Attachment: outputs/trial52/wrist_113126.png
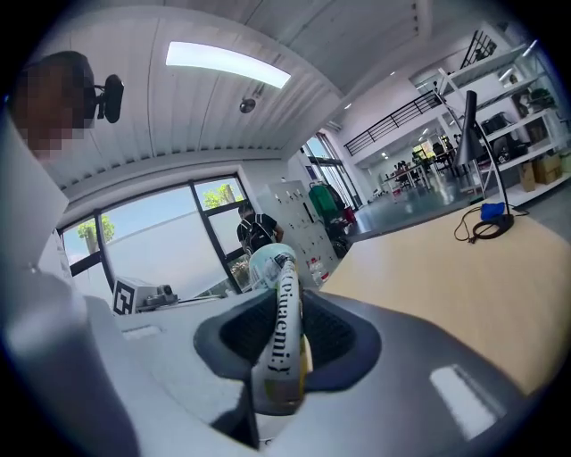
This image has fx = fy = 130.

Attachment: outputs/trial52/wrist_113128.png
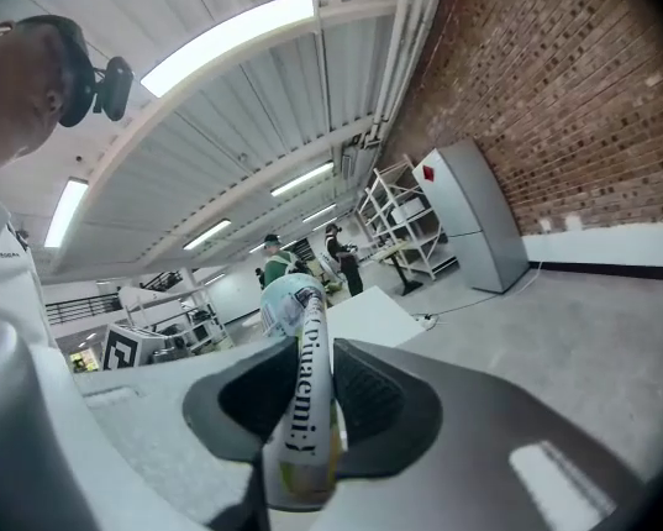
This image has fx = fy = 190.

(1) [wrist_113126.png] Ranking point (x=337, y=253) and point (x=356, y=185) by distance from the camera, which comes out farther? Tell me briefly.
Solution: The farther one is point (x=356, y=185).
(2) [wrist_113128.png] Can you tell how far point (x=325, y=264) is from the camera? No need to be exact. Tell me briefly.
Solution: Its depth is about 3.0 metres.
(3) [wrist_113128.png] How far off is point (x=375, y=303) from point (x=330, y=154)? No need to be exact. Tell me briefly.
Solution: Roughly 3.2 metres in a straight line.
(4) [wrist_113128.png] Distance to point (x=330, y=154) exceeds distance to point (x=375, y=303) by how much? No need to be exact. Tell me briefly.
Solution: My estimate is 2.2 metres.
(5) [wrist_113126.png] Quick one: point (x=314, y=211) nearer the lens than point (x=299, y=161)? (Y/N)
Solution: Y
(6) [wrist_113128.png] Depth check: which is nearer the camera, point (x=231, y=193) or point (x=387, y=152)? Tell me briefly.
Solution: Looks like point (x=231, y=193).
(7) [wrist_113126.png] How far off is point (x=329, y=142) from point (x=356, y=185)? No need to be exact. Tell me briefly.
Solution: Roughly 2.3 metres in a straight line.
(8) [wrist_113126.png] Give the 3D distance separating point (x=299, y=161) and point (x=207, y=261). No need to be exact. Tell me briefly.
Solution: Looks like 3.2 metres.
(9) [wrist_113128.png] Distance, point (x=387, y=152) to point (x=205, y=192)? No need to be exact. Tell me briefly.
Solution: It comes to 3.2 metres.
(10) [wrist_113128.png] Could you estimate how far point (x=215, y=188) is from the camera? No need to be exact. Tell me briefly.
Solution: Depth: 2.4 metres.
